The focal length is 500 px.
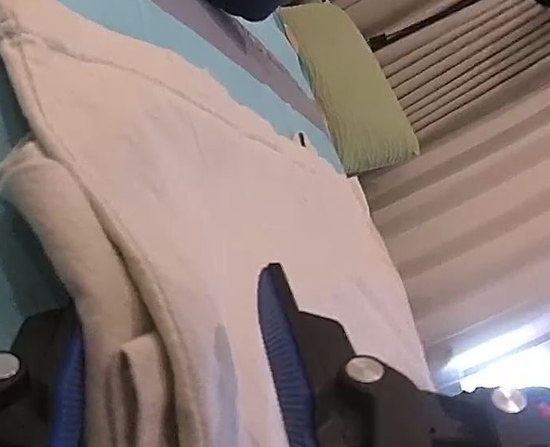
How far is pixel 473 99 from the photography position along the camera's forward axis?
1.378 meters

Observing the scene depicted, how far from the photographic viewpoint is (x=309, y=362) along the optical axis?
89 millimetres

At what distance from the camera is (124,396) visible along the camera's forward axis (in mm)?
97

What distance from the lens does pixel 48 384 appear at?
7.5 centimetres

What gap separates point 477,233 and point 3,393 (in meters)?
1.481

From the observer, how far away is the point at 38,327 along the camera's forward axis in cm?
8.9

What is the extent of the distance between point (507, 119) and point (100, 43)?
1463mm

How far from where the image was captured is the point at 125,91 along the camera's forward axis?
0.519 ft

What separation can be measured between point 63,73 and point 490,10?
1.571 meters

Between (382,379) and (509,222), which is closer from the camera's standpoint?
(382,379)

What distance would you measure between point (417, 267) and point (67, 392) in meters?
1.460

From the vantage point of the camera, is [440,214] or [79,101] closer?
[79,101]

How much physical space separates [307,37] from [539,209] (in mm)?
859

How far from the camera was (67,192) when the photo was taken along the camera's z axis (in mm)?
106

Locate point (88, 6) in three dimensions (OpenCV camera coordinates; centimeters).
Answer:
(-7.4, -8.8, 17.6)

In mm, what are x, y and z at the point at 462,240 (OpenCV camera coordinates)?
(567, 64, 1411)

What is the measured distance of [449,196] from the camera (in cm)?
143.4

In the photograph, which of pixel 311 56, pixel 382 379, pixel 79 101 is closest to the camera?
pixel 382 379

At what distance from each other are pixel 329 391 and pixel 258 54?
0.408m

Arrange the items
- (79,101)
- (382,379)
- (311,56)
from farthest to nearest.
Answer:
(311,56) → (79,101) → (382,379)

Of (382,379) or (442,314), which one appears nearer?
(382,379)

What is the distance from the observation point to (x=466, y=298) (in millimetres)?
1389

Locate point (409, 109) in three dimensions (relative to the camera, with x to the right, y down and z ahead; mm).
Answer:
(419, -333, 1448)
